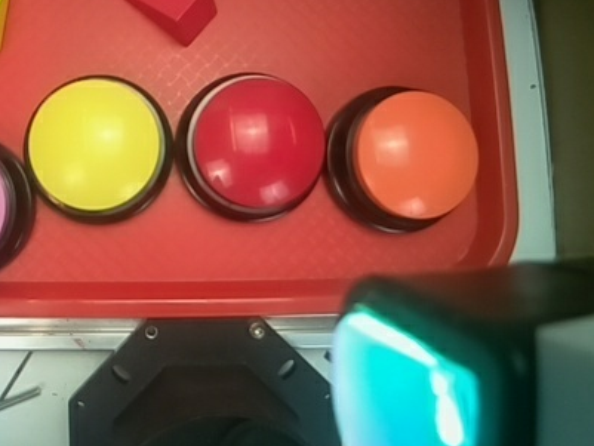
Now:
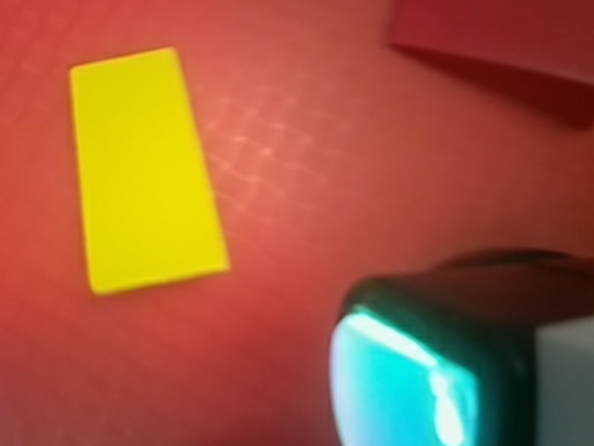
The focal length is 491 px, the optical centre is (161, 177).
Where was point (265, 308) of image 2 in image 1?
[14, 76]
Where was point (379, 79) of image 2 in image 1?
out of view
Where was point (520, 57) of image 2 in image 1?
[150, 0]
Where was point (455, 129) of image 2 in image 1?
[124, 29]
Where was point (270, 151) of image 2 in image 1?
[40, 15]
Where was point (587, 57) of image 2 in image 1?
[174, 6]
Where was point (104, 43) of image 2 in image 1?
out of view
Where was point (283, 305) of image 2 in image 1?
[21, 77]
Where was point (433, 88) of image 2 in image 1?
[122, 9]
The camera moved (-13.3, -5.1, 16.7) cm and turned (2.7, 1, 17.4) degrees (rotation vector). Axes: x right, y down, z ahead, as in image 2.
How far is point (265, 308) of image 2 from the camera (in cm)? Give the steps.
Same point in image 1: (14, 76)
Lens distortion: small
Corrected for the turn = (14, 76) rotated by (-2.7, -1, -17.4) degrees = (-14, 149)
Parallax in x = -14 - 265 = -279 px
Pixels from centre = -14 - 161 = -175 px
Depth = (focal length * move right - pixels from centre * move ahead) / parallax = (491 * (-13.3) - (-175) * 16.7) / (-279) = (-6530.3 - (-2922.5)) / (-279) = -3607.8 / (-279) = 12.9 cm
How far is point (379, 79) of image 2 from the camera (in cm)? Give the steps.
Same point in image 1: out of view, so can't triangulate
Depth ~ 13.5 cm
